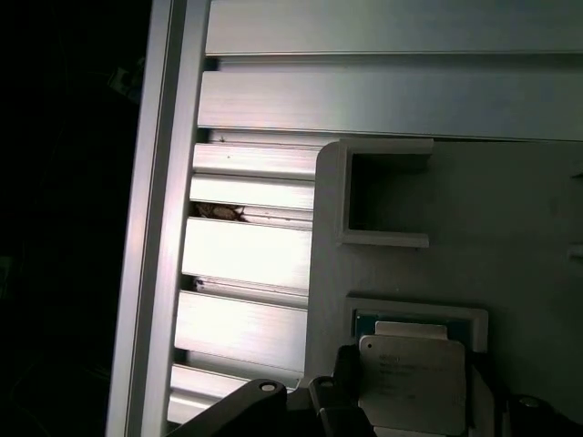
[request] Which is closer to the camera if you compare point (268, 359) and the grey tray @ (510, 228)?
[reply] grey tray @ (510, 228)
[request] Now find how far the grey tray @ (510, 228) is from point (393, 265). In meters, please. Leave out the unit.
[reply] 0.043
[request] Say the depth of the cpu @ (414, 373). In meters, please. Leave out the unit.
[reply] 0.113
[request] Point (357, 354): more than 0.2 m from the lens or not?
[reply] no
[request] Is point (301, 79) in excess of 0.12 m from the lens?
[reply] yes
